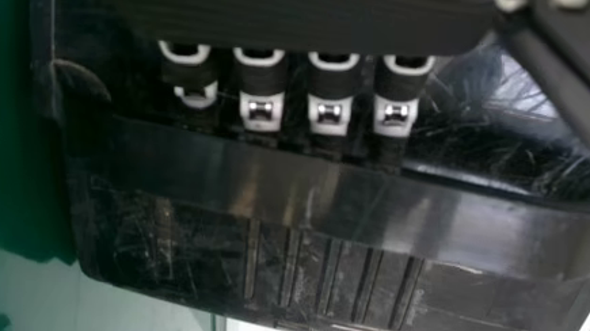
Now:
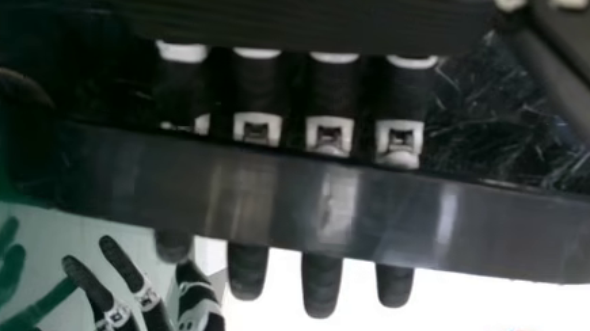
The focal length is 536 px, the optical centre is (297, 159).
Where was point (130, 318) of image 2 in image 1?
out of view
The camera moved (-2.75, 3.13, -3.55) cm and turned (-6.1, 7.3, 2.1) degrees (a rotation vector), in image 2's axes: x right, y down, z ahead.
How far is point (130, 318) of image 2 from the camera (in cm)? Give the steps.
Same point in image 1: out of view, so can't triangulate
Depth ≈ 28.5 cm
